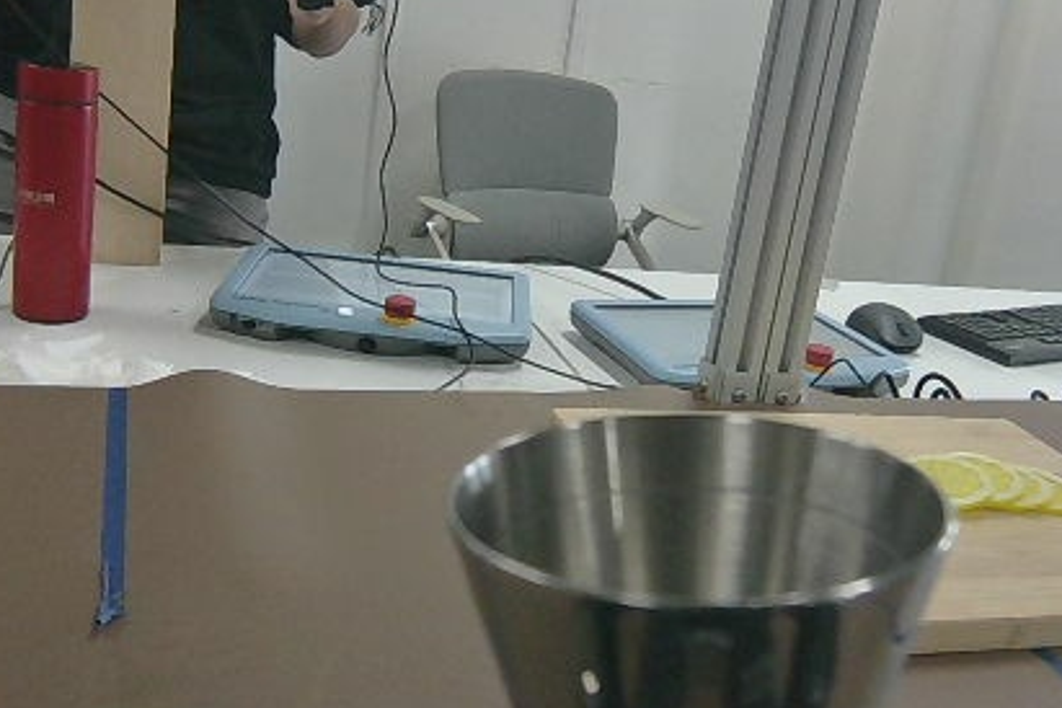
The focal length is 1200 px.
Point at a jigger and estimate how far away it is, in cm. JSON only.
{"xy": [642, 546], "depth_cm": 14.2}
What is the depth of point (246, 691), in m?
0.439
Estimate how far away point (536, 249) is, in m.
2.492
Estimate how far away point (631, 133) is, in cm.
282.3
